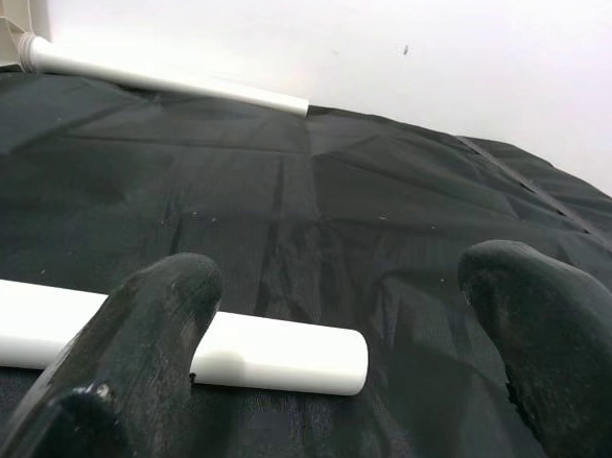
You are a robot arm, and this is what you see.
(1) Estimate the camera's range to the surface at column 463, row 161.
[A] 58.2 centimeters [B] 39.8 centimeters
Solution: [A] 58.2 centimeters
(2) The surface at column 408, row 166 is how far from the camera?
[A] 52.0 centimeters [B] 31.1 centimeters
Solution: [A] 52.0 centimeters
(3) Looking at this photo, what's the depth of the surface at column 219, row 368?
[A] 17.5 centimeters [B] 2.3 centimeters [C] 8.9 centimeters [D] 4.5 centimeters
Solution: [A] 17.5 centimeters
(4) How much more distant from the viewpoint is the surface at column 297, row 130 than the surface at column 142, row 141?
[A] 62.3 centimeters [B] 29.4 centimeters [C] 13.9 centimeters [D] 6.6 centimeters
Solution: [C] 13.9 centimeters
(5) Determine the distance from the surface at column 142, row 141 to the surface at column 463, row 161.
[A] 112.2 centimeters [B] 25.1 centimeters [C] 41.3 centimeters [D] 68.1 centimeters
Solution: [C] 41.3 centimeters
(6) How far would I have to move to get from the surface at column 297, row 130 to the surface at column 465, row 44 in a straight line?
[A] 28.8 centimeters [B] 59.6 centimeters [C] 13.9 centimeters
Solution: [A] 28.8 centimeters
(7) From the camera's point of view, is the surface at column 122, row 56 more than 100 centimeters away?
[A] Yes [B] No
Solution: [B] No
